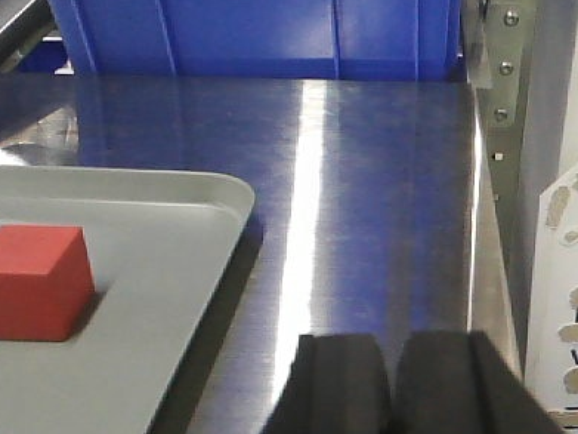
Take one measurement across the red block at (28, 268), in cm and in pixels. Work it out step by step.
Actual size ≈ 5.0 cm
Endpoints: (28, 224), (28, 339)
Size in pixels = 339 - 224 = 115 px
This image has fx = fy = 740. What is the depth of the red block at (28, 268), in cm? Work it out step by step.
Depth = focal length · actual size / size in pixels = 740 · 5.0 / 115 = 32.2 cm
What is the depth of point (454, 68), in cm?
61.5
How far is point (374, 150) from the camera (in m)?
0.480
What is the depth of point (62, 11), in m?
0.598
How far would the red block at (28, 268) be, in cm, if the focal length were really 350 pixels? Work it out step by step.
Depth = focal length · actual size / size in pixels = 350 · 5.0 / 115 = 15.2 cm
